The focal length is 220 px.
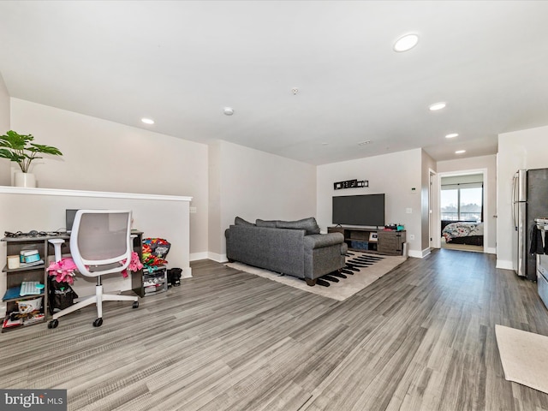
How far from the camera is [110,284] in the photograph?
2789 millimetres

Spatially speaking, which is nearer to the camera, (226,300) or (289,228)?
(226,300)

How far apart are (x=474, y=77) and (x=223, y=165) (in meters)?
4.01

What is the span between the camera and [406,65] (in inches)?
85.9

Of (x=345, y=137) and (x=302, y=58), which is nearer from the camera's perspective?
(x=302, y=58)

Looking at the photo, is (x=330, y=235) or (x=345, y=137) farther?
(x=345, y=137)

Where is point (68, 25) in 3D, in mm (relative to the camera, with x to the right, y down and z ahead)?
(-1648, -1442, 1748)

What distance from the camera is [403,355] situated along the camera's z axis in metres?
1.62

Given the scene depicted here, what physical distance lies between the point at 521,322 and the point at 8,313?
4930 millimetres

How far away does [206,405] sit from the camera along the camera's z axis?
1201 mm

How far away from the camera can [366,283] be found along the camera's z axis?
316 centimetres

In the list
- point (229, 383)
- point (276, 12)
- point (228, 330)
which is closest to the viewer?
point (229, 383)

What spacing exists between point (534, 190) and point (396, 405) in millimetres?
4275

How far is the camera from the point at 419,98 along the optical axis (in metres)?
2.83

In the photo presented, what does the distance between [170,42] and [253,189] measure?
3.51 m

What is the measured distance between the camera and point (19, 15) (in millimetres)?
1665

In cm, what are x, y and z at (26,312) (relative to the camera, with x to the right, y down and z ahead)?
(-231, 99, 203)

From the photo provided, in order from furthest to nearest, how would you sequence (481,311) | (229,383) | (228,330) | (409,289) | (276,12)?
(409,289) > (481,311) > (228,330) > (276,12) > (229,383)

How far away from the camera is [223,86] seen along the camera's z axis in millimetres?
2580

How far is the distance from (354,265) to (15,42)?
5.11m

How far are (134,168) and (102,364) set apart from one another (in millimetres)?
3322

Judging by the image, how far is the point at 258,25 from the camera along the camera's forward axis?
1.72 m

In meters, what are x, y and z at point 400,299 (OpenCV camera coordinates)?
(1.54, 1.14, 2.67)
